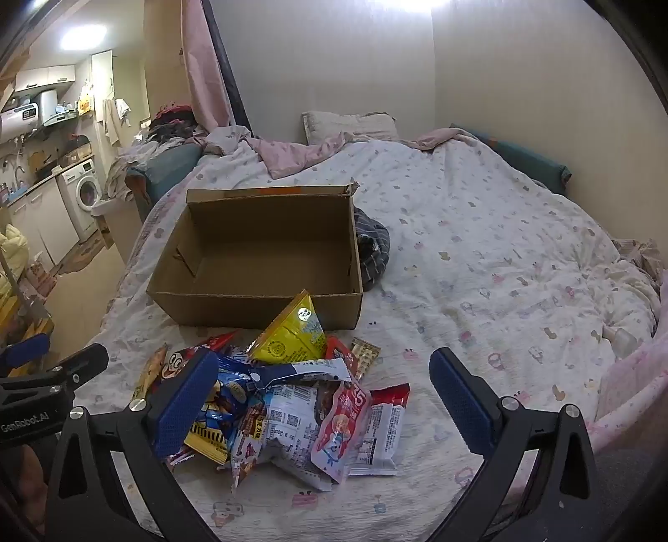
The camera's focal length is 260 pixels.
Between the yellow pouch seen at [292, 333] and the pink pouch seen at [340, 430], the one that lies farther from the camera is the yellow pouch.
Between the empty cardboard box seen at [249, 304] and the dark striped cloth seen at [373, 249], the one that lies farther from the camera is the dark striped cloth.
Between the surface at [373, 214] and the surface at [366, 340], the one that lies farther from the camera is the surface at [373, 214].
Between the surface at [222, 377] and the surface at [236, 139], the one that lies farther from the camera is the surface at [236, 139].
